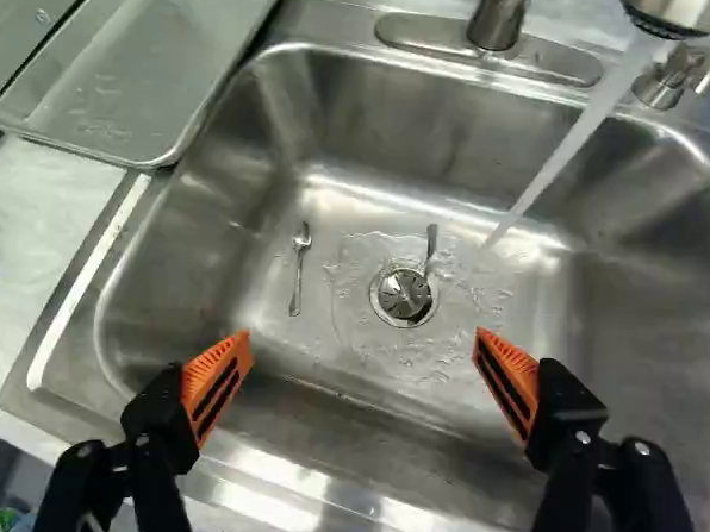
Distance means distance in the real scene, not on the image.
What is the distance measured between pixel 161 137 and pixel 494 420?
0.543 m

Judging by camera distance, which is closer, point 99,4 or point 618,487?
point 618,487

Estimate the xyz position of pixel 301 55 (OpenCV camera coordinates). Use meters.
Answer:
(-0.064, -0.254, 0.347)

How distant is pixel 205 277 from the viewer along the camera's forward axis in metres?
0.361

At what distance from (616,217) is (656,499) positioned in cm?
40.3

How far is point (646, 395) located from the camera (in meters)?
0.279

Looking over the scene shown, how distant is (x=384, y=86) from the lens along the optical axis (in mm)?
353

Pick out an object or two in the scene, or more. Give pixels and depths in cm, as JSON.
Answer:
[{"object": "sink", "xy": [635, 271], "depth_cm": 34.6}, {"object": "silver rectangular metal tray", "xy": [124, 81], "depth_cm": 32.2}]

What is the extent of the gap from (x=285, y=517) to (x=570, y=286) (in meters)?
0.476

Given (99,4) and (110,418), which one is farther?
(99,4)

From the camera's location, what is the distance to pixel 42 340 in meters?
0.242

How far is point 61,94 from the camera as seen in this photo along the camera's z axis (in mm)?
319

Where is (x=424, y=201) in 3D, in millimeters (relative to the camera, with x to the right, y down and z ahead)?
(118, -108, 484)

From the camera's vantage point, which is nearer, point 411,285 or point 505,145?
point 505,145

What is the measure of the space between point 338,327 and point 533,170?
36.1cm

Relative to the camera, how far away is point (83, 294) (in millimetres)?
253

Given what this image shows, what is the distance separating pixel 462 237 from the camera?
1.571 ft

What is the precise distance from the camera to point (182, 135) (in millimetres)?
264
